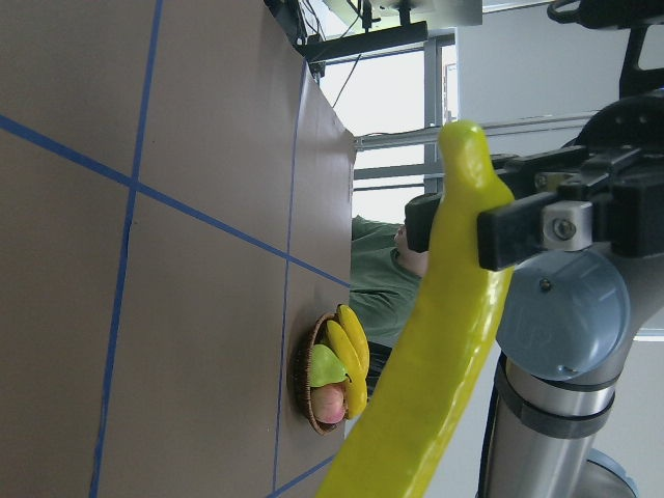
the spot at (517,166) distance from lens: 23 centimetres
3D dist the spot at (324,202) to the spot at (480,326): 90 centimetres
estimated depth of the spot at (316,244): 101 centimetres
